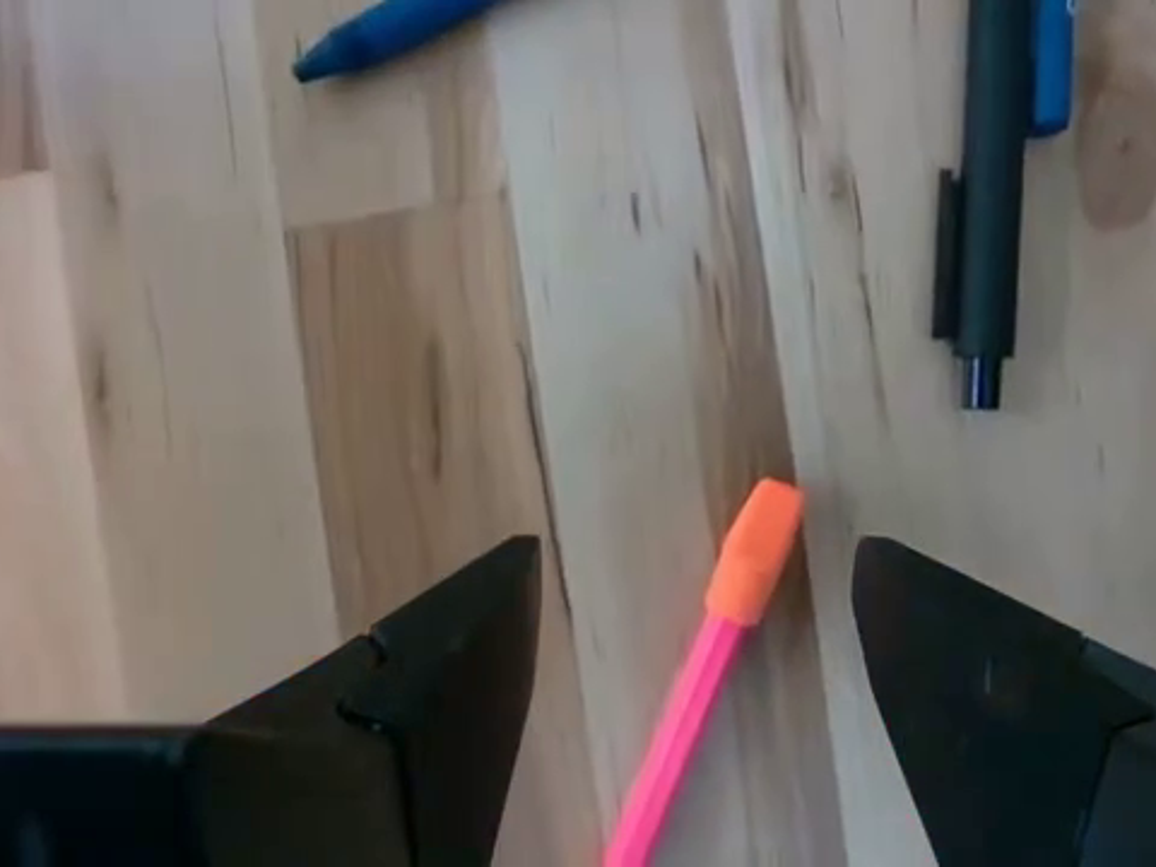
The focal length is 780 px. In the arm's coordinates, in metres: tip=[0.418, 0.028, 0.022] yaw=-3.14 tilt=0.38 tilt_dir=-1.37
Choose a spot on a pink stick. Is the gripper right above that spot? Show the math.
Pink stick: pixel (697, 687)
Spot straight below the gripper: (712, 552)
Offset right in the picture ≈ -0.002 m
Offset up in the picture ≈ -0.024 m
Picture right, in the arm's axes = (cos(yaw), sin(yaw)) = (cos(-3.14), sin(-3.14)) = (-1.000, -0.002)
Picture up, in the arm's axes = (-sin(yaw), cos(yaw)) = (0.002, -1.000)
Move = offset right * picture right + offset up * picture up = -0.002 * (-1.000, -0.002) + (-0.024) * (0.002, -1.000) = (0.002, 0.024) m
Goal = tip + move = (0.418, 0.028) + (0.002, 0.024) = (0.420, 0.052) m
Length of the move = sqrt(0.002^2 + 0.024^2) = 0.024 m
Lined up (within 0.02 m)? 0.024 >= 0.02, so no
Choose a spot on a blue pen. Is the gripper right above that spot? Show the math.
Blue pen: pixel (372, 49)
Spot straight below the gripper: (712, 552)
Offset right in the picture ≈ -0.063 m
Offset up in the picture ≈ 0.094 m
Picture right, in the arm's axes = (cos(yaw), sin(yaw)) = (cos(-3.14), sin(-3.14)) = (-1.000, -0.002)
Picture up, in the arm's axes = (-sin(yaw), cos(yaw)) = (0.002, -1.000)
Move = offset right * picture right + offset up * picture up = -0.063 * (-1.000, -0.002) + 0.094 * (0.002, -1.000) = (0.063, -0.094) m
Goal = tip + move = (0.418, 0.028) + (0.063, -0.094) = (0.481, -0.066) m
Length of the move = sqrt(0.063^2 + (-0.094)^2) = 0.113 m
Lined up (within 0.02 m)? 0.113 >= 0.02, so no
